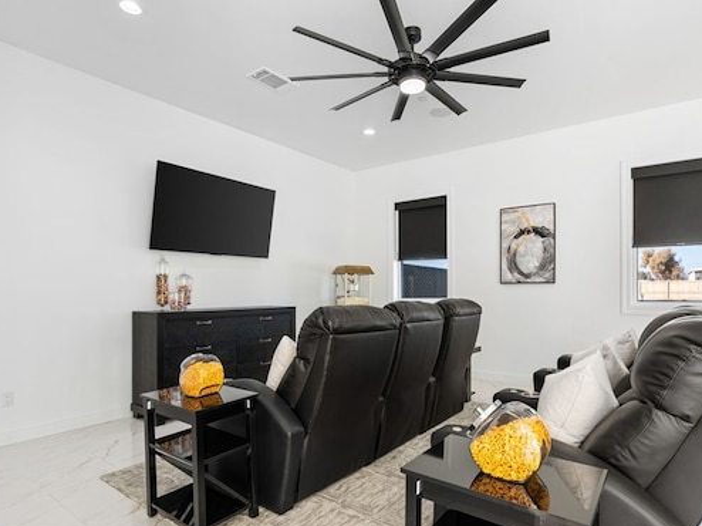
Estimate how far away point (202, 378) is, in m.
2.07
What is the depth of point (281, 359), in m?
2.30
